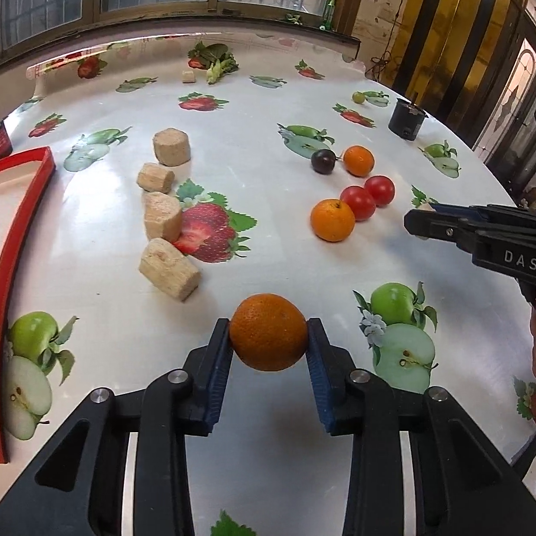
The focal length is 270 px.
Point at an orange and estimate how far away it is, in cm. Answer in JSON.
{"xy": [268, 329], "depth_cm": 10.4}
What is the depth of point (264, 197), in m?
0.235
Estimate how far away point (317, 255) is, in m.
0.204
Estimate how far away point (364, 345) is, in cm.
16.5
